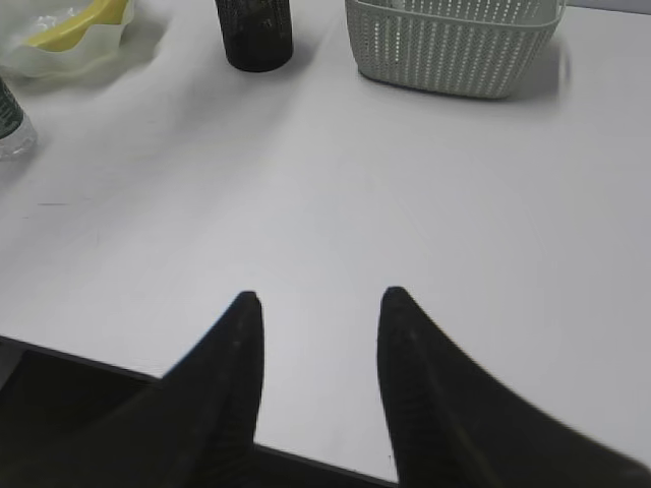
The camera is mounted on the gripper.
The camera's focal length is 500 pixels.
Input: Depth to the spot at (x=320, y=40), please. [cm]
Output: About 56.7 centimeters from the camera.
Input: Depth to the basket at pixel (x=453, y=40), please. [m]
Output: Roughly 0.446 meters.
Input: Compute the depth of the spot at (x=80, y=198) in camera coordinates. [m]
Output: I'd say 0.432 meters.
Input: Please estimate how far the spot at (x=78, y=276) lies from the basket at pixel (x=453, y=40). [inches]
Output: I'd say 14.6 inches.
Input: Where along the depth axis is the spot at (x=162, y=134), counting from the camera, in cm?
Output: It's 47.9 centimeters away.
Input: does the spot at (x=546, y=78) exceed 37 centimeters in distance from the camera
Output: yes
